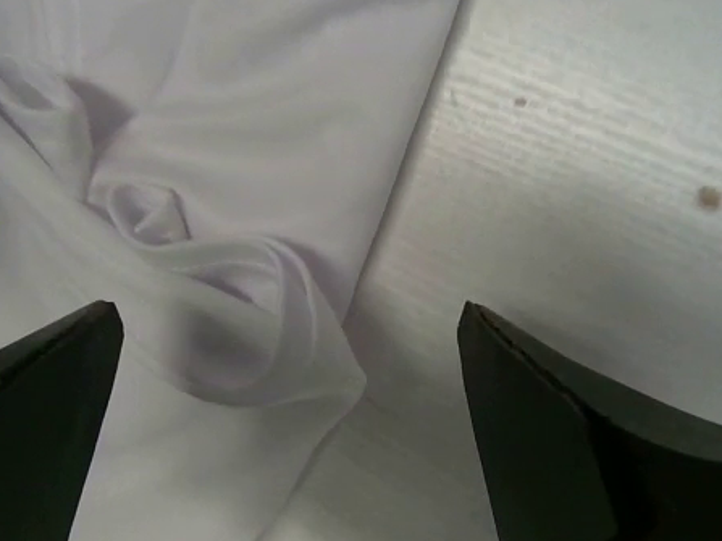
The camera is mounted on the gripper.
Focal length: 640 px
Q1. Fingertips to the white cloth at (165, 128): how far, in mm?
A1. I estimate 102 mm.

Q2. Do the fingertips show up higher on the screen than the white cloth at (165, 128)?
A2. No.

